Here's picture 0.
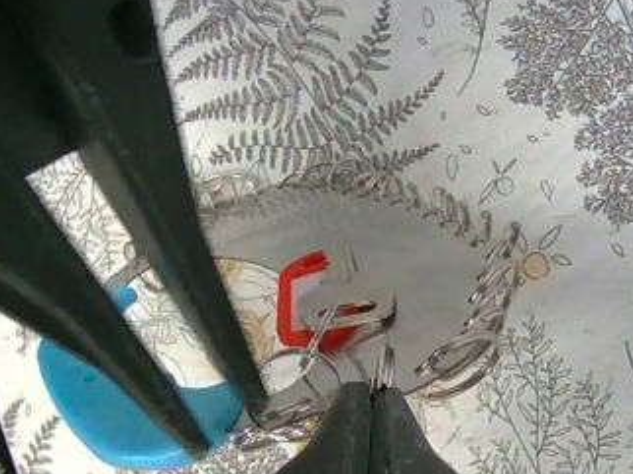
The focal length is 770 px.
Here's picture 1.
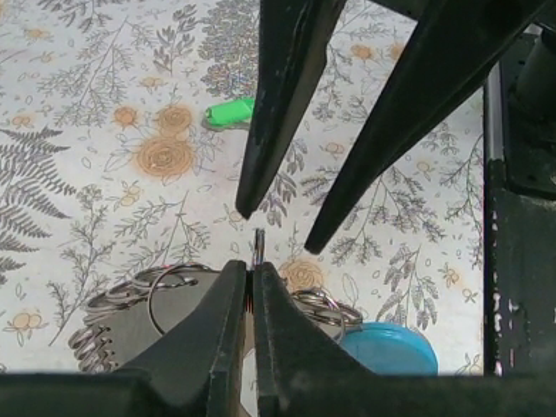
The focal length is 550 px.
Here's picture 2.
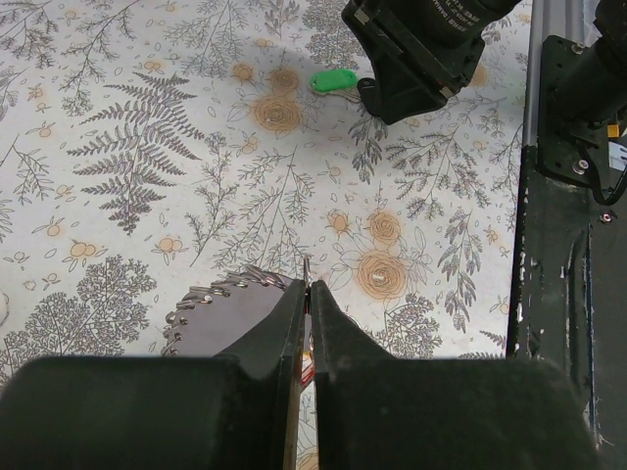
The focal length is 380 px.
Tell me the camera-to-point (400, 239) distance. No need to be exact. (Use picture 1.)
15 in or so.
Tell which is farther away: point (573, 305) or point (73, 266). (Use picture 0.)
It would be point (573, 305).
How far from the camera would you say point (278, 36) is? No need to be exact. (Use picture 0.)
13 in.
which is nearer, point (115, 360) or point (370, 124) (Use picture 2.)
Point (115, 360) is closer.
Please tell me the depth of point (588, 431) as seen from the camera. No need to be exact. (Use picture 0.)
Its depth is about 10 in.
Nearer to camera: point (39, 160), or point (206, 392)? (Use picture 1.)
Closer: point (206, 392)
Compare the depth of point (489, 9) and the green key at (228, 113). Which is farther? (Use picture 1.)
The farther one is the green key at (228, 113).
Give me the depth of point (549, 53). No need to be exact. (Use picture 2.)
I'd estimate 17 in.
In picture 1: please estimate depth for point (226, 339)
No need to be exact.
Its depth is about 4 in.
